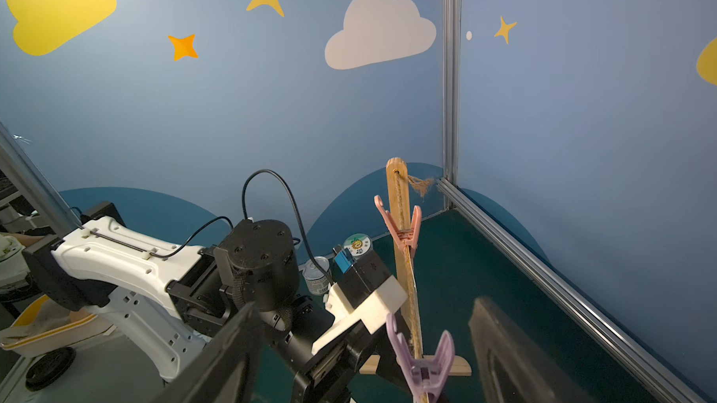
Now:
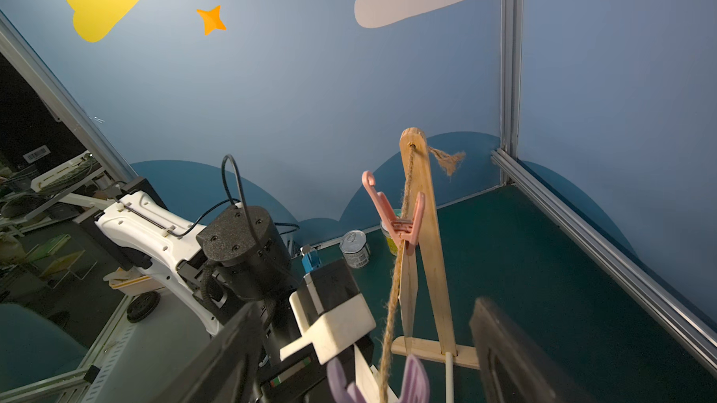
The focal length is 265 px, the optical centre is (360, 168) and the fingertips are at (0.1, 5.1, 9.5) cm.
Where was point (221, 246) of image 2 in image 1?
[248, 256]
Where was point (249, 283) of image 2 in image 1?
[264, 296]
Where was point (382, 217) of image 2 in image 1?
[390, 228]
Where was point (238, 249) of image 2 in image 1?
[267, 258]
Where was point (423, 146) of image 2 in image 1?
[405, 173]
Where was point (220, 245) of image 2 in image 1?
[247, 255]
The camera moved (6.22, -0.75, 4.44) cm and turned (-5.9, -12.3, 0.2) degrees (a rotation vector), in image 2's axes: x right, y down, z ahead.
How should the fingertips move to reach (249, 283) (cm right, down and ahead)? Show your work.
In image 1: (264, 296)
Lens distortion: small
With the camera's turn undone = (264, 296) rotated by (5.9, 12.3, -0.2) degrees = (328, 259)
Shift in x = 328 - 249 = 79 px
Pixels from centre = 328 - 360 = -32 px
Depth = (focal length × move right - pixels from centre × move ahead) / shift = (265 × 6.22 - (-32) × 4.44) / 79 = (1648.3 - (-142.08)) / 79 = 1790.38 / 79 = 22.7 cm
Right of the camera ≈ -9.5 cm
Down from the camera ≈ 9.2 cm
From the fingertips = (right, down, depth) - fingertips = (-9.5, 9.2, 22.7) - (0.1, 5.1, 9.5) = (-9.6, 4.1, 13.2) cm
Between the fingers? no
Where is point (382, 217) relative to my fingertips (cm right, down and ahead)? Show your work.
In image 1: (390, 228)
Lens distortion: small
With the camera's turn undone = (390, 228) rotated by (5.9, 12.3, -0.2) degrees = (449, 202)
Shift in x = 449 - 382 = 67 px
Pixels from centre = 449 - 360 = 89 px
Depth = (focal length × move right - pixels from centre × move ahead) / shift = (265 × 6.22 - 89 × 4.44) / 67 = (1648.3 - 395.16) / 67 = 1253.14 / 67 = 18.7 cm
Right of the camera ≈ 1.6 cm
Down from the camera ≈ 3.2 cm
From the fingertips = (right, down, depth) - fingertips = (1.6, 3.2, 18.7) - (0.1, 5.1, 9.5) = (1.5, -1.9, 9.2) cm
Between the fingers? no
